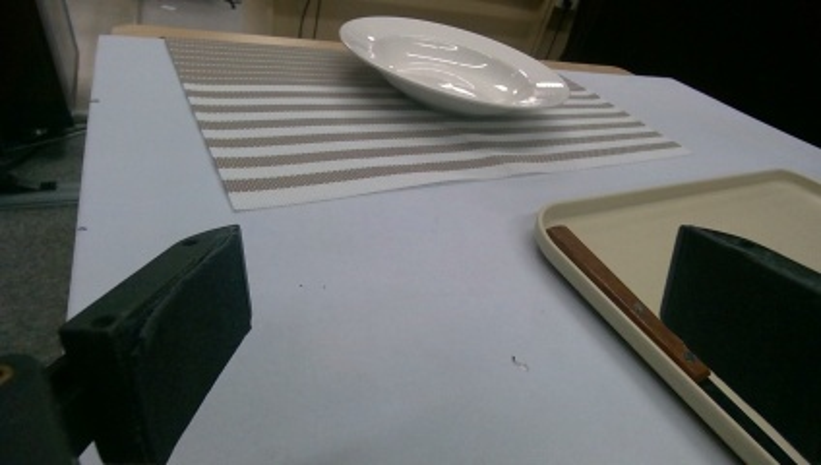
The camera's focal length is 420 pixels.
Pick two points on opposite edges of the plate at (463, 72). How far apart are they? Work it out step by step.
True size ≈ 19.2 cm
Edges: (342, 36), (561, 102)
Apparent size = √((561 - 342)² + (102 - 36)²) = 229 px
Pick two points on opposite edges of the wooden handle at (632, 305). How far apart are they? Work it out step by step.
True size ≈ 9.5 cm
Edges: (554, 227), (704, 378)
Apparent size = √((704 - 554)² + (378 - 227)²) = 213 px
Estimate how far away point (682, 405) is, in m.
0.175
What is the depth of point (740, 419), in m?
0.161
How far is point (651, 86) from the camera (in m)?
0.633
